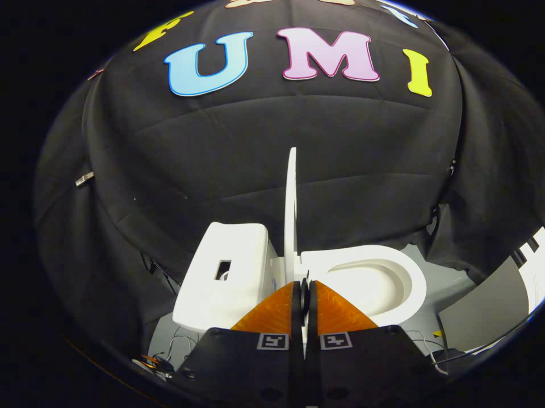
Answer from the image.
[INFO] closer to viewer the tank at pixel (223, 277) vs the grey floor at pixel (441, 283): the tank
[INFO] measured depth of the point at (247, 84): 50.2 cm
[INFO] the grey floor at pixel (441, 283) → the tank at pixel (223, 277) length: 127.2 cm
